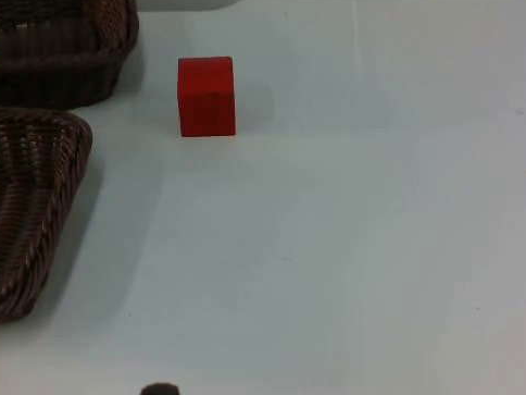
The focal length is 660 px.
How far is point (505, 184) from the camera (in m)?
0.535
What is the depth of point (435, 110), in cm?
59.8
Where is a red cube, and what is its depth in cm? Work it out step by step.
Pixel: (207, 97)
Endpoints: (206, 57), (206, 136)
Apparent size = 136 - 57 = 79 px
Physical size ≈ 6.8 cm
Depth = focal length × physical size / apparent size = 660 × 6.8 / 79 = 56.8 cm
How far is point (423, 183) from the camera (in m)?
0.541
